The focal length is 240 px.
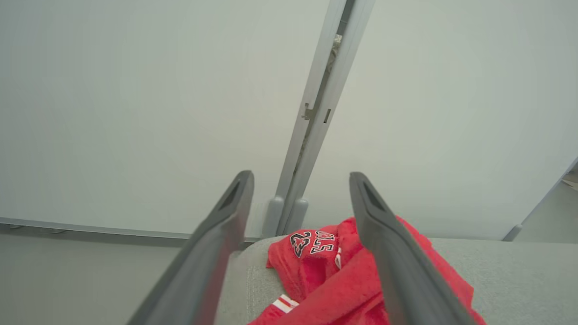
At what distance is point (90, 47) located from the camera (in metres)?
0.432

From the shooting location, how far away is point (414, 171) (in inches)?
23.62

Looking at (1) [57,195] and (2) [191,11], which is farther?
(1) [57,195]

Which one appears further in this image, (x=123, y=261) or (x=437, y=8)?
(x=123, y=261)

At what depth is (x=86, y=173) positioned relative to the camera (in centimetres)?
53.4

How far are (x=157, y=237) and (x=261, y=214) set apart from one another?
1.043 feet

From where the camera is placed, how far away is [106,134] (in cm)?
50.3

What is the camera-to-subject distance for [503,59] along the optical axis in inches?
19.33

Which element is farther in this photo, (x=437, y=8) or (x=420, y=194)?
(x=420, y=194)

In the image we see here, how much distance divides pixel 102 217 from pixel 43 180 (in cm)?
14.6

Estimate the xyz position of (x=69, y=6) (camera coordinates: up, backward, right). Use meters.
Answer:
(0.262, -0.401, -0.367)

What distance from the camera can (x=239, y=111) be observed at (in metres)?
0.517

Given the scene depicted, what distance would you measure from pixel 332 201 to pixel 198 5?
19.61 inches

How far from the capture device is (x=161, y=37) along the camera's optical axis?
441mm

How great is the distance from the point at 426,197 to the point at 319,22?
509 mm

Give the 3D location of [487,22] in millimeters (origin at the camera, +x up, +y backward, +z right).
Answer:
(272, -458, 385)

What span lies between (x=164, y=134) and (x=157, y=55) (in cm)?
15.4

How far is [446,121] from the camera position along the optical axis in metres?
0.543

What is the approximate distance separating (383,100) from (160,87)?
17.90 inches

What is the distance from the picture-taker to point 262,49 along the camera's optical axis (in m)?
0.471

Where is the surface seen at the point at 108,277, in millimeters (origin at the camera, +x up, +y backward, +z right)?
(-269, -542, -426)
